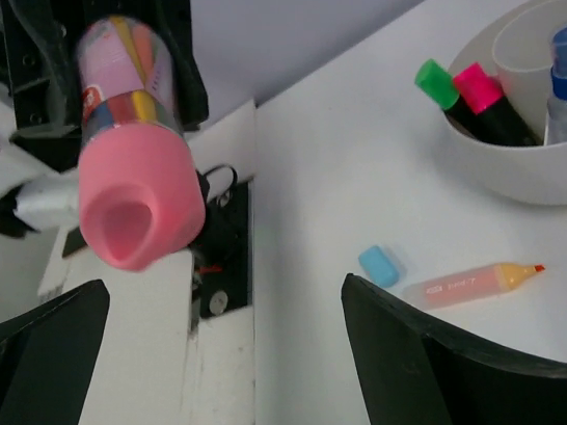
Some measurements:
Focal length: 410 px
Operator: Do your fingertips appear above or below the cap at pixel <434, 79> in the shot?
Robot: below
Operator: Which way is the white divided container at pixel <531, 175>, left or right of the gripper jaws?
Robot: right
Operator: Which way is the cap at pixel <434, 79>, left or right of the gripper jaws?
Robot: right
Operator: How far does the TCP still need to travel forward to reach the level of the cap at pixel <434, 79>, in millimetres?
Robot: 185 millimetres
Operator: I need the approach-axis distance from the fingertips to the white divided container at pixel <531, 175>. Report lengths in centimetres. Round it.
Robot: 13 centimetres
